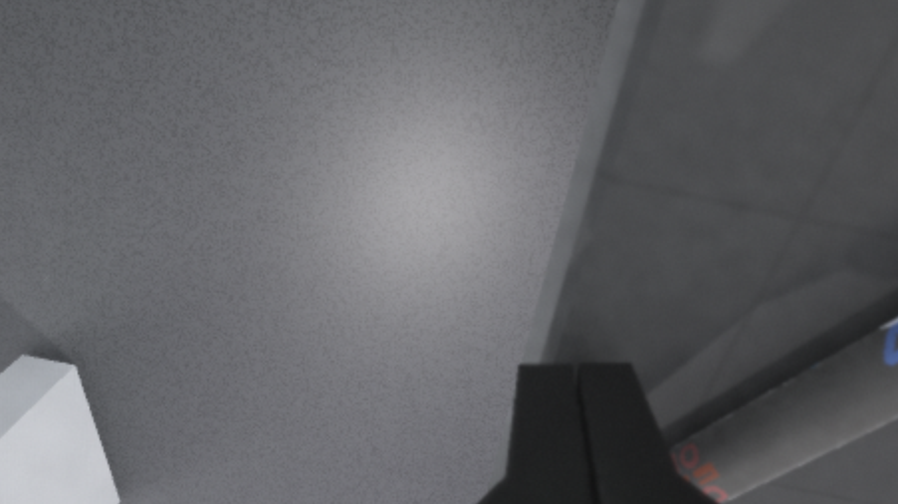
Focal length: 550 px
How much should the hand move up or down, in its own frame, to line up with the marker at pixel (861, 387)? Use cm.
1.3 cm up
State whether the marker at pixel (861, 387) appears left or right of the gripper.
right
